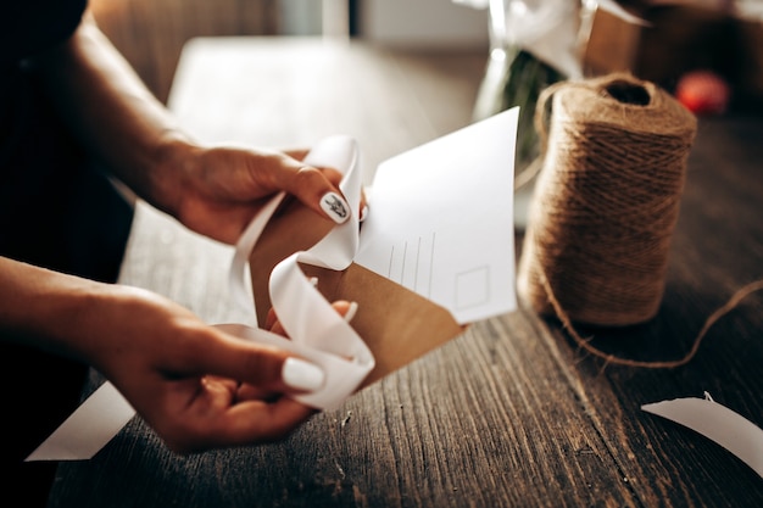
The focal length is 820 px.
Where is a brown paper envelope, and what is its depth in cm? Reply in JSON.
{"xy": [373, 294], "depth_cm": 45.0}
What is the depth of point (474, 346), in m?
0.537
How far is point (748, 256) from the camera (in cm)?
65.2
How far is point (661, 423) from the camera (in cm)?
47.5
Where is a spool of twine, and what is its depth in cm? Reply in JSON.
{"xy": [605, 200], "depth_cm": 50.4}
